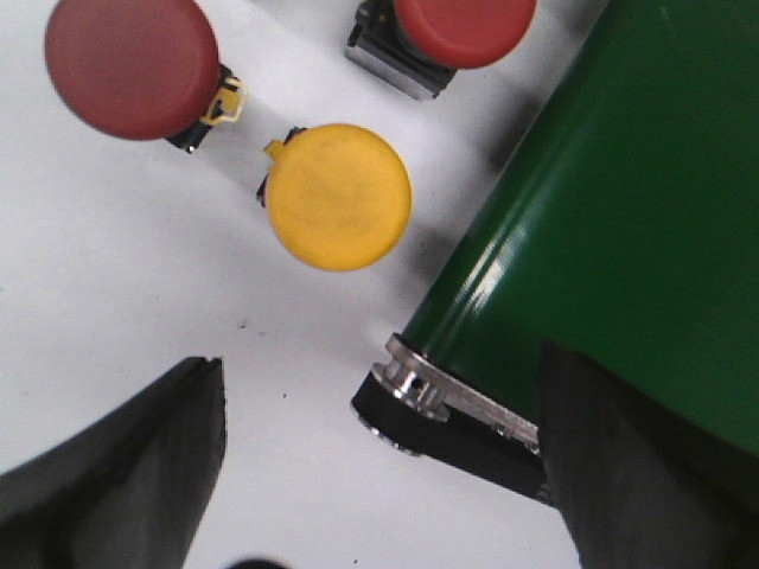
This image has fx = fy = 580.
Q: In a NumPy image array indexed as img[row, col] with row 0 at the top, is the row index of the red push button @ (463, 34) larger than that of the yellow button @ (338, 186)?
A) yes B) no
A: B)
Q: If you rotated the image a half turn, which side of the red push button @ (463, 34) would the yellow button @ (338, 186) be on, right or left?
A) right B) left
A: A)
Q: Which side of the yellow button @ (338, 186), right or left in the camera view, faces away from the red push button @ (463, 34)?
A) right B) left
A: B)
